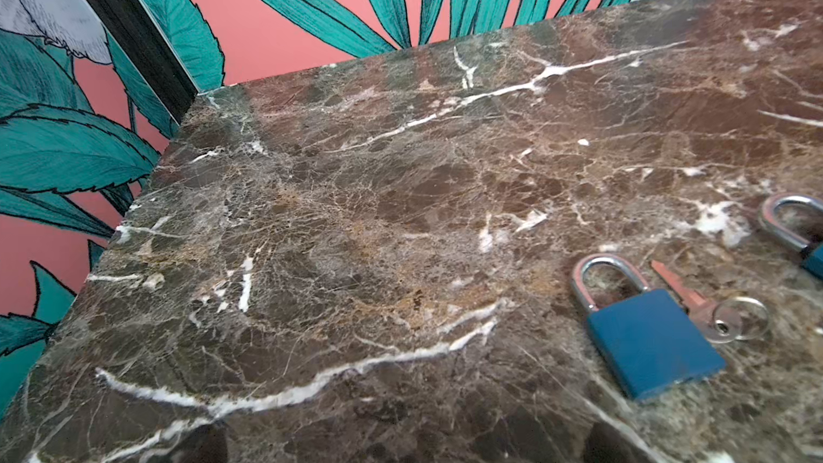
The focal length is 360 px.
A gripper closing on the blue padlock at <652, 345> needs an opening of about 39 millimetres.
